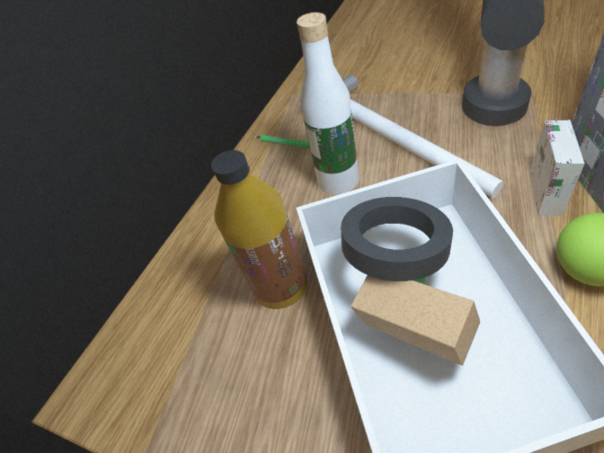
| estimated depth of the box at (555,167) (centimeters) | 46 |
| depth reading for the bottle at (326,111) (centimeters) | 50 |
| distance the spot at (368,404) to the box at (555,167) (centimeters) | 32 |
| depth reading for the spot at (425,175) (centimeters) | 50 |
